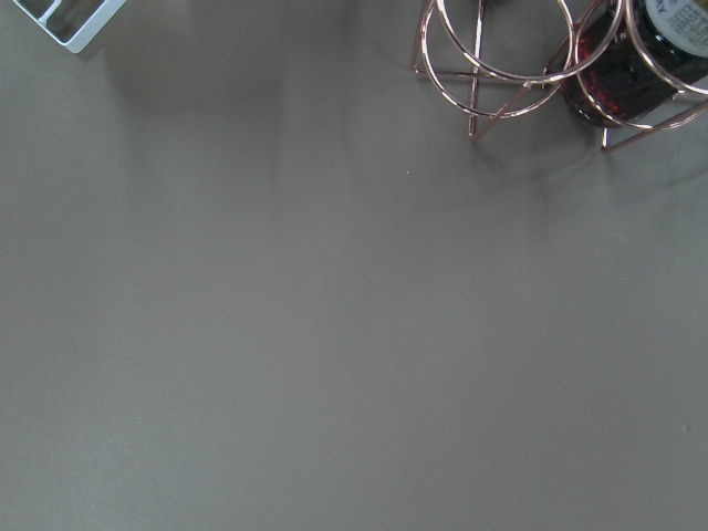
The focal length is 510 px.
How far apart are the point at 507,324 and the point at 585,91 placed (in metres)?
0.15

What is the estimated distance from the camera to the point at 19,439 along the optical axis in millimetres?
356

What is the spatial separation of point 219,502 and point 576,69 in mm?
345

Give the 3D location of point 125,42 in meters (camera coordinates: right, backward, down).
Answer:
(-0.158, -0.354, -0.156)

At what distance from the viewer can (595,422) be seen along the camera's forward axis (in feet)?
1.15

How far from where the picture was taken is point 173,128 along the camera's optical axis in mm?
354

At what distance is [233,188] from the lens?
354mm

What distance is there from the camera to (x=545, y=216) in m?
0.35

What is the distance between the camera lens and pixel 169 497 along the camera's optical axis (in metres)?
0.35

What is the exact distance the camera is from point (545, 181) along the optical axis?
352mm

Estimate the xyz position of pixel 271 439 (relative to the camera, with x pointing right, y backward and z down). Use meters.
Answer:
(-0.057, -0.354, 0.118)

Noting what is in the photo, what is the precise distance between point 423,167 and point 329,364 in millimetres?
150

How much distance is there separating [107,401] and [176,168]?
16.7 cm

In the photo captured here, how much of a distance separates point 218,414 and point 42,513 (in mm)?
142

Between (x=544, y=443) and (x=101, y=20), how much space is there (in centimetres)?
41.9

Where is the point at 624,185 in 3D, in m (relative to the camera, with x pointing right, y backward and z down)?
(0.185, -0.352, -0.057)

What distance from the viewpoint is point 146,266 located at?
354 mm

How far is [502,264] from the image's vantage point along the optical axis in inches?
13.85
